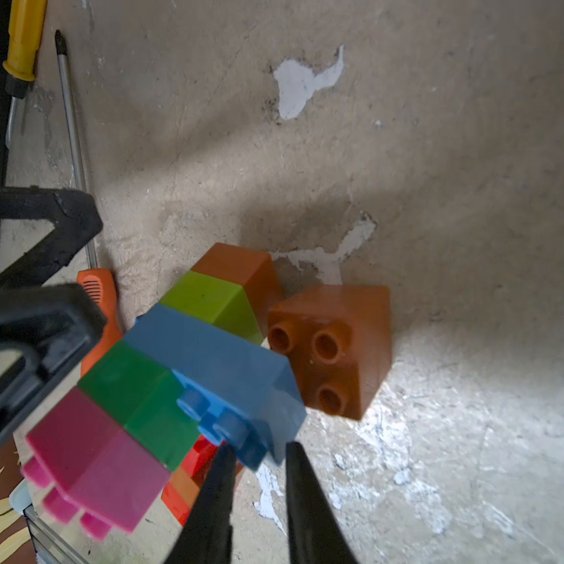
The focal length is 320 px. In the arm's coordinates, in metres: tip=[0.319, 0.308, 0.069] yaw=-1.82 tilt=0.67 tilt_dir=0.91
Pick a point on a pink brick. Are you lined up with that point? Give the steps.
Pink brick: pixel (107, 474)
Spot straight below the gripper: (259, 461)
Offset right in the picture ≈ -0.028 m
Offset up in the picture ≈ 0.003 m
Picture right, in the arm's axes = (cos(yaw), sin(yaw)) = (cos(-1.82), sin(-1.82)) = (-0.247, -0.969)
Picture up, in the arm's axes = (-sin(yaw), cos(yaw)) = (0.969, -0.247)
Move = offset right × picture right + offset up × picture up = -0.028 × (-0.247, -0.969) + 0.003 × (0.969, -0.247) = (0.010, 0.026) m
Goal = tip + move = (0.319, 0.308) + (0.010, 0.026) = (0.329, 0.334) m
Distance to move = √(0.010² + 0.026²) = 0.028 m
Lined up (within 0.02 m)? 0.028 ≥ 0.02, so no
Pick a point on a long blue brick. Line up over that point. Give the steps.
Long blue brick: pixel (242, 394)
Spot straight below the gripper: (259, 461)
Offset right in the picture ≈ -0.002 m
Offset up in the picture ≈ 0.022 m
Picture right, in the arm's axes = (cos(yaw), sin(yaw)) = (cos(-1.82), sin(-1.82)) = (-0.247, -0.969)
Picture up, in the arm's axes = (-sin(yaw), cos(yaw)) = (0.969, -0.247)
Move = offset right × picture right + offset up × picture up = -0.002 × (-0.247, -0.969) + 0.022 × (0.969, -0.247) = (0.022, -0.003) m
Goal = tip + move = (0.319, 0.308) + (0.022, -0.003) = (0.341, 0.305) m
Distance to move = √(0.022² + (-0.003)²) = 0.022 m
Lined up already (within 0.02 m)? 0.022 ≥ 0.02, so no
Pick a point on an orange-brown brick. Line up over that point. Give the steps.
Orange-brown brick: pixel (330, 325)
Spot straight below the gripper: (259, 461)
Offset right in the picture ≈ 0.014 m
Offset up in the picture ≈ 0.039 m
Picture right, in the arm's axes = (cos(yaw), sin(yaw)) = (cos(-1.82), sin(-1.82)) = (-0.247, -0.969)
Picture up, in the arm's axes = (-sin(yaw), cos(yaw)) = (0.969, -0.247)
Move = offset right × picture right + offset up × picture up = 0.014 × (-0.247, -0.969) + 0.039 × (0.969, -0.247) = (0.034, -0.023) m
Goal = tip + move = (0.319, 0.308) + (0.034, -0.023) = (0.353, 0.285) m
Distance to move = √(0.034² + (-0.023)²) = 0.041 m
Lined up already (within 0.02 m)? 0.041 ≥ 0.02, so no
